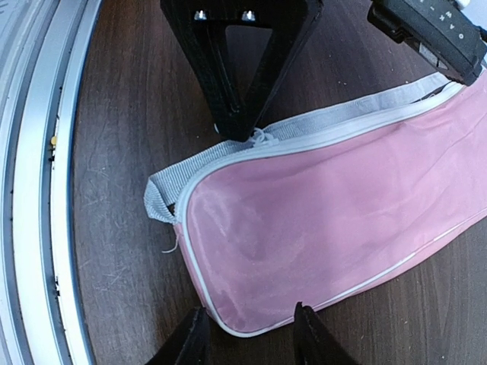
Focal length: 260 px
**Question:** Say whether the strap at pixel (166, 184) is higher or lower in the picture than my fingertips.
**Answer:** higher

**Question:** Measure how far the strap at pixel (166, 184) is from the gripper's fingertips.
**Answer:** 0.083 m

